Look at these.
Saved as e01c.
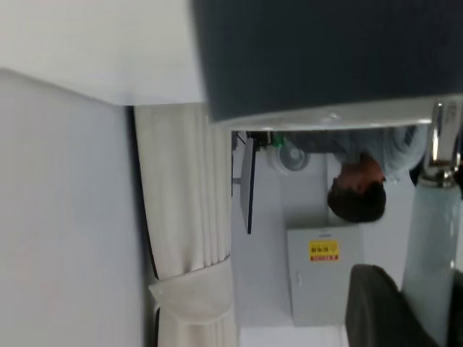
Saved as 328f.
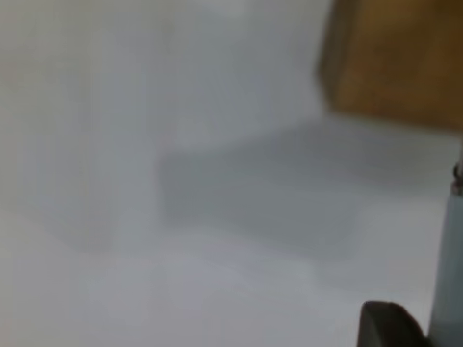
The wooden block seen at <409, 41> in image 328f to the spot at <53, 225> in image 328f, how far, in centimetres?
13 centimetres.
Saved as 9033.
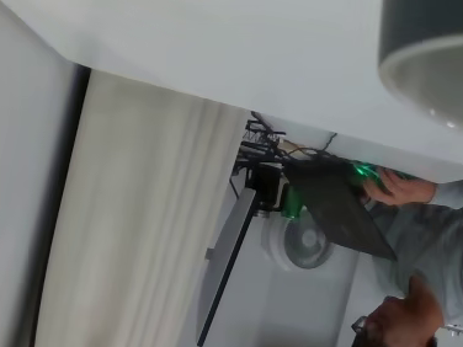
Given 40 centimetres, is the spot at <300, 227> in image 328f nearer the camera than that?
Yep.
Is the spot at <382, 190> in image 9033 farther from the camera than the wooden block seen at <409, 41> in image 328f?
Yep.
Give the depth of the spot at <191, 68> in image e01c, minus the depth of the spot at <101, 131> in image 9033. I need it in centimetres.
-29 centimetres.
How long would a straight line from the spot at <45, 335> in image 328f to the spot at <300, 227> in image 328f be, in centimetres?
11 centimetres.
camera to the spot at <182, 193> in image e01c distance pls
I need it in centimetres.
78 centimetres.
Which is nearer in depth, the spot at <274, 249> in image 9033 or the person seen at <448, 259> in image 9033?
The person seen at <448, 259> in image 9033.
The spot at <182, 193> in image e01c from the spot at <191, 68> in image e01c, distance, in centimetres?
34 centimetres.
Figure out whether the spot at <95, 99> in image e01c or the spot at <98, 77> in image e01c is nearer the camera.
The spot at <98, 77> in image e01c.
